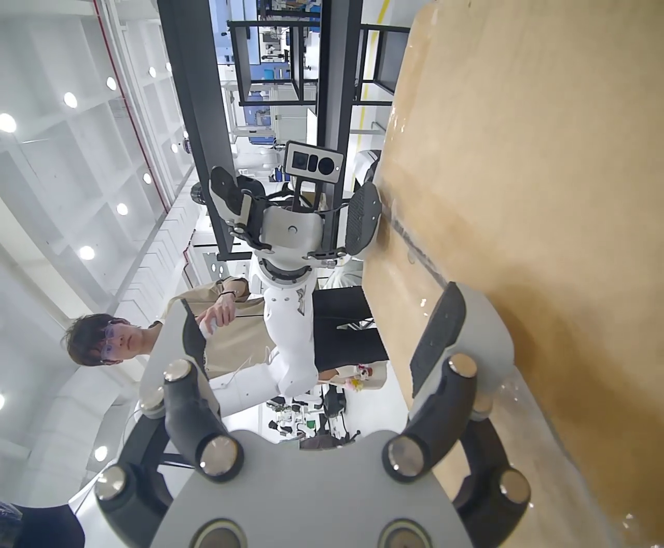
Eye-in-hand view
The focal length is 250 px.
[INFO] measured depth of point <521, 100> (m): 0.089
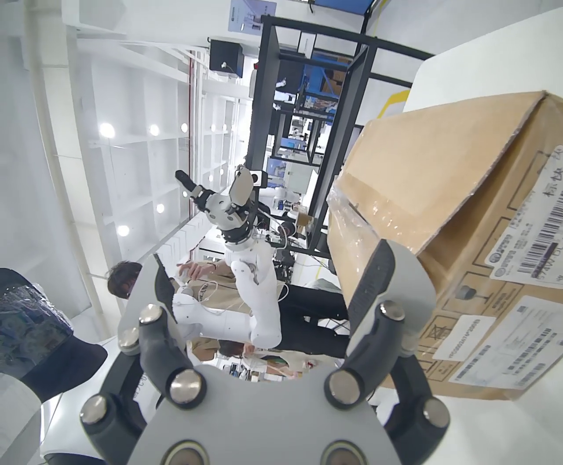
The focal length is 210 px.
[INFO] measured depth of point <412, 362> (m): 0.075
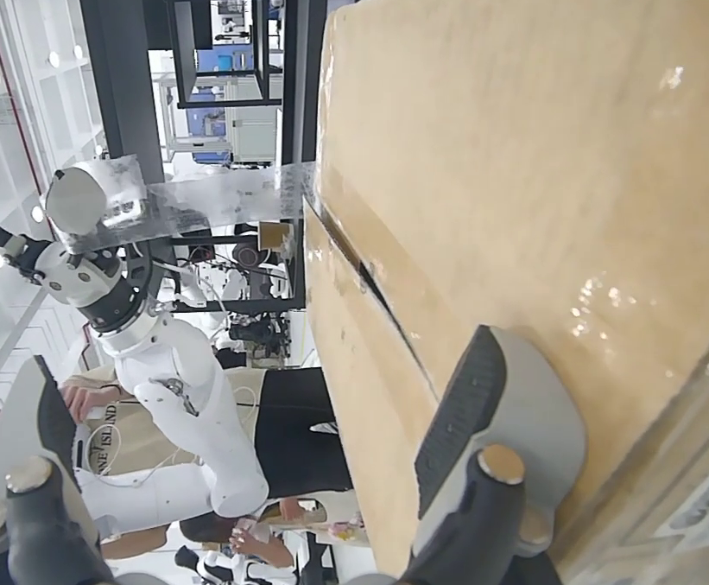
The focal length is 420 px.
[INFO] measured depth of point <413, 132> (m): 0.162
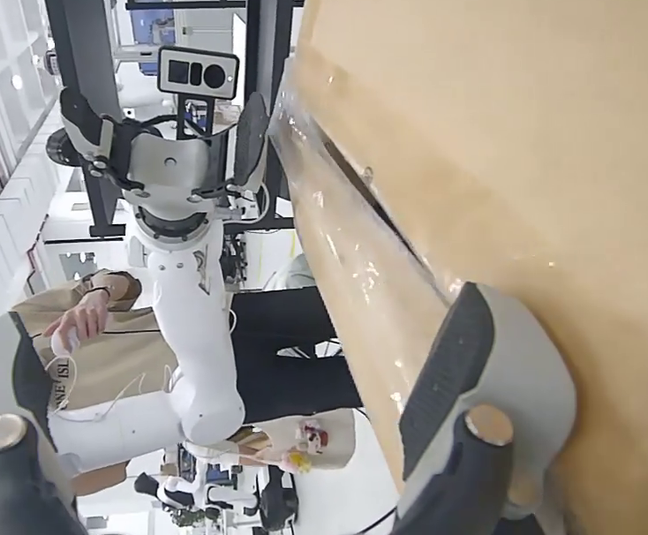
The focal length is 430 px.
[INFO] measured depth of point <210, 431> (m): 0.643
